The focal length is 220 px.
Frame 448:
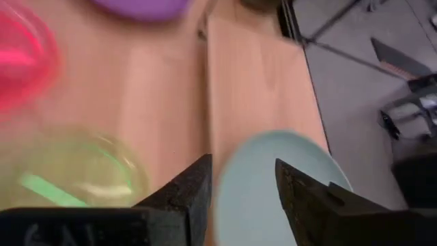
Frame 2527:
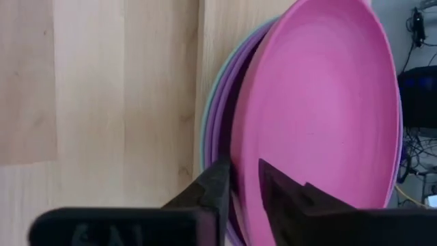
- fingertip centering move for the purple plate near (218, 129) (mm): left by 11, up by 13
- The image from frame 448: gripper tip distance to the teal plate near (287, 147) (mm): 183
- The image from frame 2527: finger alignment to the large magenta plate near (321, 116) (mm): right by 67, up by 1
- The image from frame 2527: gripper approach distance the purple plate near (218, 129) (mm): 10
